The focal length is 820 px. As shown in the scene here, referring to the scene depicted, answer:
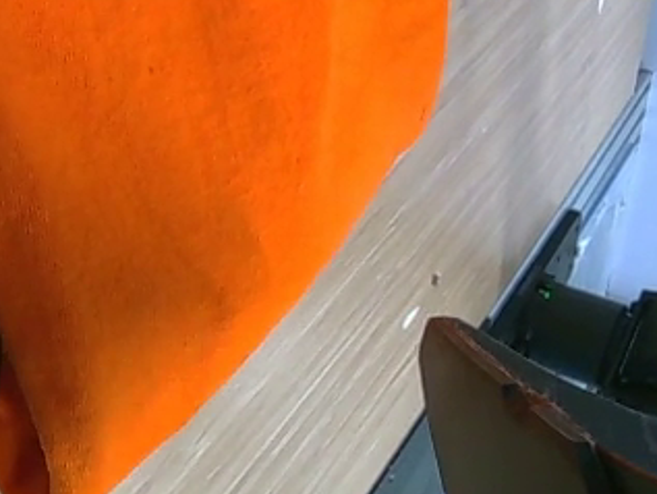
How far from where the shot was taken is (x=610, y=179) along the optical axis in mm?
759

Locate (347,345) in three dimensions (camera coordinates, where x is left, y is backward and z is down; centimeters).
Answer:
(-0.7, -36.3, 4.3)

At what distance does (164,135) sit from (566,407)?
0.085 m

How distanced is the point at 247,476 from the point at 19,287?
0.673ft

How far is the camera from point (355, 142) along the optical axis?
0.709 ft

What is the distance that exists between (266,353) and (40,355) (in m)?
0.167

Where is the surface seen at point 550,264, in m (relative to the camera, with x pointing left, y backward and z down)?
(-0.162, -0.623, 0.013)

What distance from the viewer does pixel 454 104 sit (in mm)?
384

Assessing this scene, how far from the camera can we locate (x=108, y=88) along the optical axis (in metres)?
0.136

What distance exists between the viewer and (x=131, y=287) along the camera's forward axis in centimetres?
14.5

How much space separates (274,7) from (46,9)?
0.055 metres

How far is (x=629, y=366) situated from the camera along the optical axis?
0.549 meters

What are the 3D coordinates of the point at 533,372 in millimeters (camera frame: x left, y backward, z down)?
(-27, -115, 17)

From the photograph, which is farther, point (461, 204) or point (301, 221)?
point (461, 204)

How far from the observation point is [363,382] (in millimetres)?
393

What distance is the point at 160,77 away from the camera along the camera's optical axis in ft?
0.477

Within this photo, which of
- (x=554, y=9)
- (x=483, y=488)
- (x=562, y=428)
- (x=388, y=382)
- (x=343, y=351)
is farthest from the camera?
(x=554, y=9)

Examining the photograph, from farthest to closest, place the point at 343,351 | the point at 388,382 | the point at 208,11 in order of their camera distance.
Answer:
the point at 388,382, the point at 343,351, the point at 208,11

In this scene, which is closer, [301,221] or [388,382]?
[301,221]

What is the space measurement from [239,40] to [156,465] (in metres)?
0.151

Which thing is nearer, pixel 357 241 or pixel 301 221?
pixel 301 221

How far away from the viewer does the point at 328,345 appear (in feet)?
1.131

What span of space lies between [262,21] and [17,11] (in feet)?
0.187
